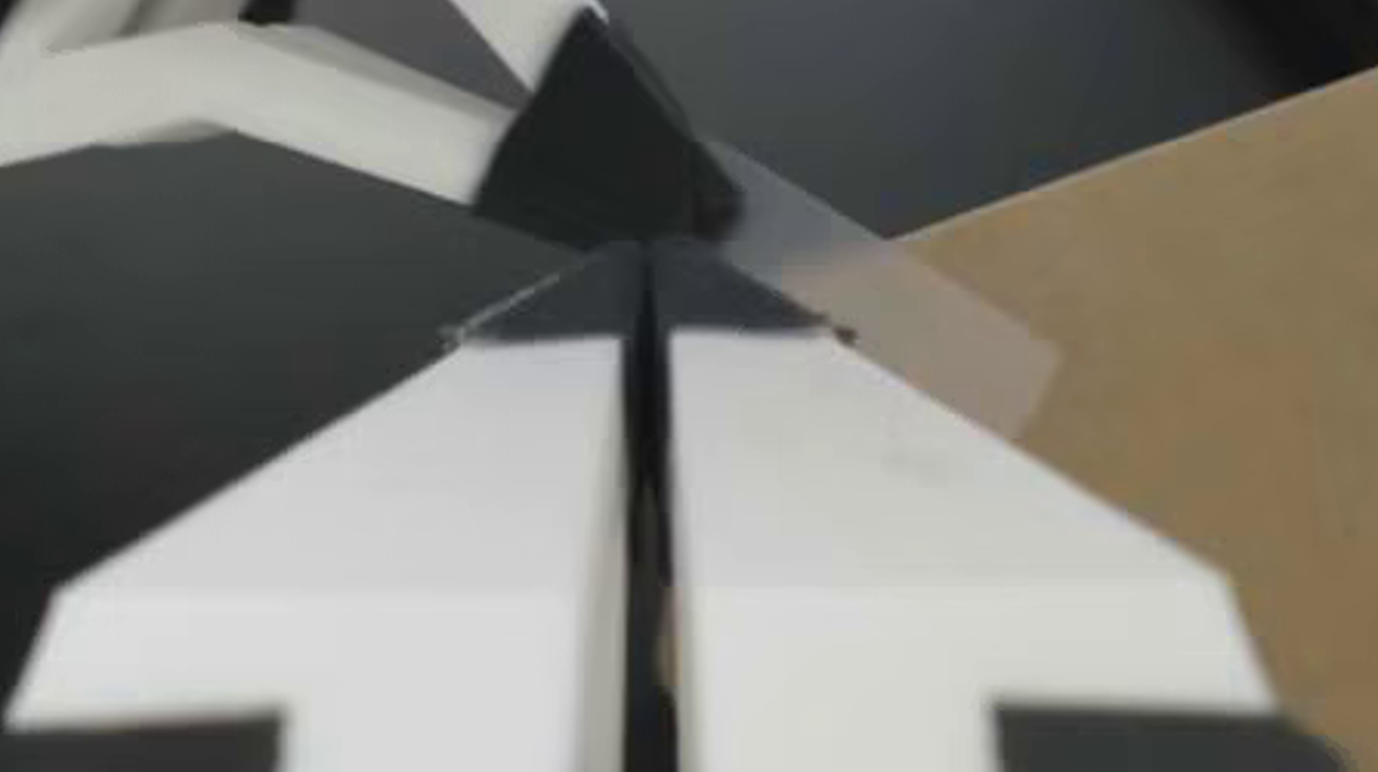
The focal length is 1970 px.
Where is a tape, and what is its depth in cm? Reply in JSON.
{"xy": [897, 294], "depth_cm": 23.3}
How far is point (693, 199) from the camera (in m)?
0.234
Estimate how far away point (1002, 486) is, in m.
0.078
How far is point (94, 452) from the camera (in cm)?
35.6
